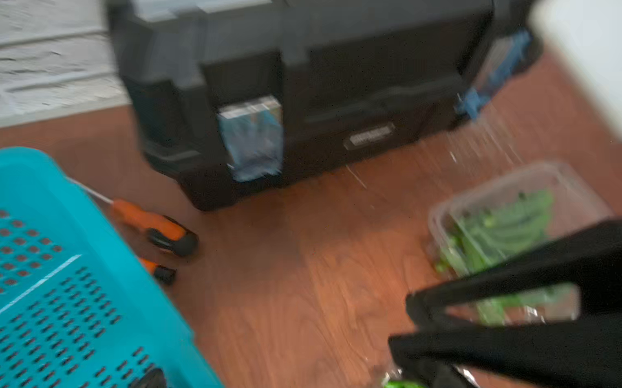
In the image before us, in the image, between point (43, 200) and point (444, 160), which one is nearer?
point (43, 200)

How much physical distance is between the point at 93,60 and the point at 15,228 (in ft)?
0.747

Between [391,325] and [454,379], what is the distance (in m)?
0.204

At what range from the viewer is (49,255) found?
0.808 feet

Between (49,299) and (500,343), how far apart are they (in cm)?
35.0

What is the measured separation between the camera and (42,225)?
0.231 metres

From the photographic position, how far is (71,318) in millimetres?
239

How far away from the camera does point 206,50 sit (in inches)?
6.78

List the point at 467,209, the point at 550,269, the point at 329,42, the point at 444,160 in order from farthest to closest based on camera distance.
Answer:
the point at 444,160, the point at 467,209, the point at 329,42, the point at 550,269

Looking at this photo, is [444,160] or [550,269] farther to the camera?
[444,160]

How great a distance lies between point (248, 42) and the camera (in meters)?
0.180

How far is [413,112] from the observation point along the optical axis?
0.294m

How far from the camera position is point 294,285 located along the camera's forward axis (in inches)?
10.98

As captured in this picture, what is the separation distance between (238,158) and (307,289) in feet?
0.466

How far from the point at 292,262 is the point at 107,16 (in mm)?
231

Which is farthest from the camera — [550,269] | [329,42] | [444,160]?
[444,160]

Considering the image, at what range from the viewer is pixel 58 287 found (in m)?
0.250

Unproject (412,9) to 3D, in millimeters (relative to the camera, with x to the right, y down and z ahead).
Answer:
(73, -125, 213)

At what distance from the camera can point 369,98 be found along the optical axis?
250mm

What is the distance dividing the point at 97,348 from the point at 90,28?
329 millimetres

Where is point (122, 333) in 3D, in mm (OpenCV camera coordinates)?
(-174, 120, 237)

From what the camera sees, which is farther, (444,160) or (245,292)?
(444,160)

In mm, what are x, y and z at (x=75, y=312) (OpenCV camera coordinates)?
(-220, 104, 241)
